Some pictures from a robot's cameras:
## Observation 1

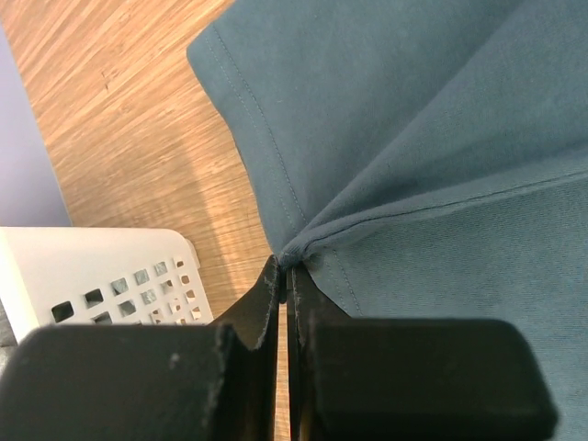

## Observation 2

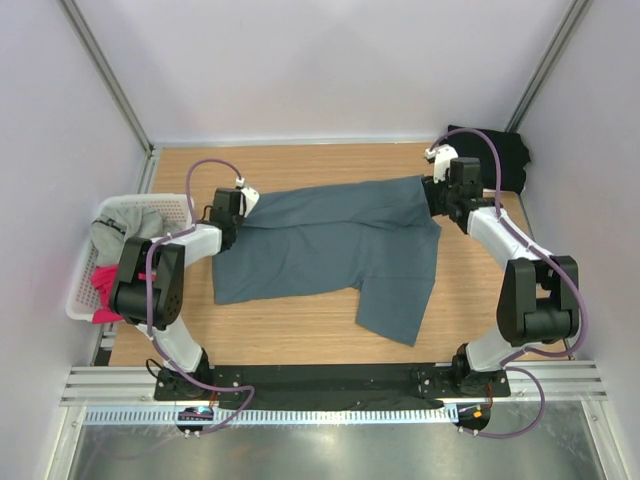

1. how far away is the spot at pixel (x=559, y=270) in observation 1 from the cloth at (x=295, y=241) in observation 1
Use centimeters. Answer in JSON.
{"estimate_cm": 9.7}
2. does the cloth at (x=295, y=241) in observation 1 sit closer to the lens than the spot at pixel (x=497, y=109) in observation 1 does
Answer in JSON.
{"estimate": false}
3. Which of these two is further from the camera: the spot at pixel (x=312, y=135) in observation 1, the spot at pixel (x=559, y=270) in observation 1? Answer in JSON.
{"estimate": "spot at pixel (x=312, y=135) in observation 1"}
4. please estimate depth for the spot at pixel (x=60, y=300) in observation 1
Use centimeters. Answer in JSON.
{"estimate_cm": 13.5}
